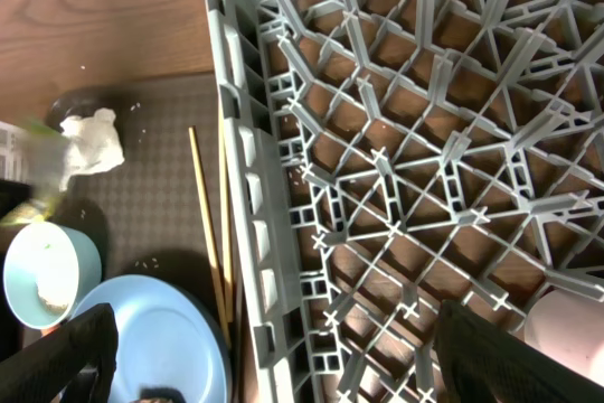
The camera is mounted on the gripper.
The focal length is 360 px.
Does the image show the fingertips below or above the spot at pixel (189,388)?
above
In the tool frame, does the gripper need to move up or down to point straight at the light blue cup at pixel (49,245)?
down
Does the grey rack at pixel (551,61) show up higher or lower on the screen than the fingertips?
higher
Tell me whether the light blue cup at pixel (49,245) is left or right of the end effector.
left
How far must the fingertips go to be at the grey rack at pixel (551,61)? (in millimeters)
319 millimeters
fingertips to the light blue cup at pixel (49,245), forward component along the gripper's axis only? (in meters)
0.303 meters
